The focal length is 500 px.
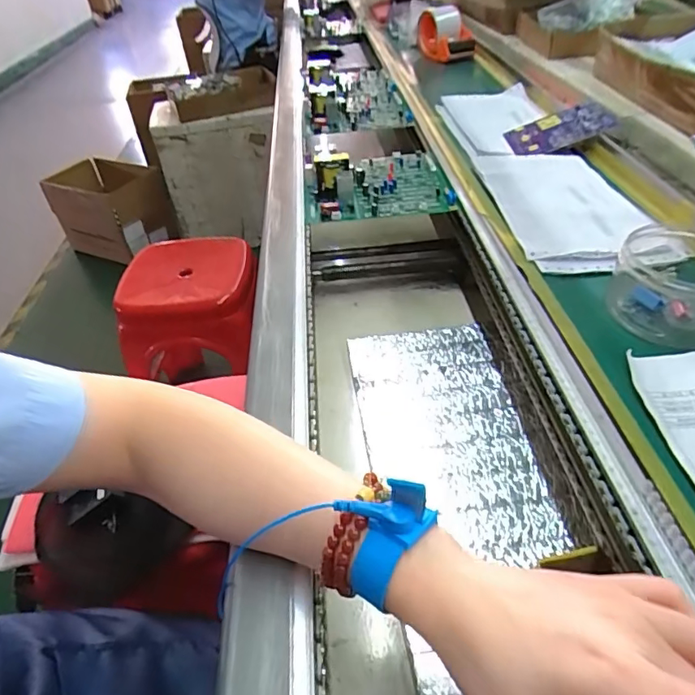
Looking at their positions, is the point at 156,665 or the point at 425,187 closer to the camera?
the point at 156,665

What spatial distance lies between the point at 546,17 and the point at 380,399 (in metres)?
0.784

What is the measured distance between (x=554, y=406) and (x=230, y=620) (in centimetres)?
26.3

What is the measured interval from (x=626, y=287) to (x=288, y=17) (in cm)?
199.2

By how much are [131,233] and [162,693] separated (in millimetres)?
1875

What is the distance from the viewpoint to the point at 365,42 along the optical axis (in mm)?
1667

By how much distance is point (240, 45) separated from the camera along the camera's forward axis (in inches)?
82.33

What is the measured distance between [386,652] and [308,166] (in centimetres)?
56.6

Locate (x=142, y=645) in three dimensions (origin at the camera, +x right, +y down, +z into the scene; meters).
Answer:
(-0.152, 0.221, 0.373)

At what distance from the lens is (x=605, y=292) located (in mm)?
445

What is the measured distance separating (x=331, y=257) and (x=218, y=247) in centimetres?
58.1

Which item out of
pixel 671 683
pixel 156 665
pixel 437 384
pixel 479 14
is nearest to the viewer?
pixel 671 683

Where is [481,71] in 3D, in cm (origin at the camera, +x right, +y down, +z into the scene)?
(25.6, -52.7, 95.9)

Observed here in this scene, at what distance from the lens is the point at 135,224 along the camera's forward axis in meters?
1.940

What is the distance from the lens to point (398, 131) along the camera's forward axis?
2.798ft

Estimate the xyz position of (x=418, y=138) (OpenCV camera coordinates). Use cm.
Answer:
(12.0, -35.3, 85.0)

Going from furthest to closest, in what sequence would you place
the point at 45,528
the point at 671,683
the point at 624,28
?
the point at 624,28
the point at 45,528
the point at 671,683

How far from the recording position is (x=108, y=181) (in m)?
2.182

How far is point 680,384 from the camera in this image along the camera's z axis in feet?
1.162

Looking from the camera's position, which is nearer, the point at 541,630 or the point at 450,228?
the point at 541,630

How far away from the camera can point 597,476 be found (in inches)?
12.99

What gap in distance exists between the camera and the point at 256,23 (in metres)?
2.044

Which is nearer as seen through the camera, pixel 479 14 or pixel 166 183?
pixel 479 14
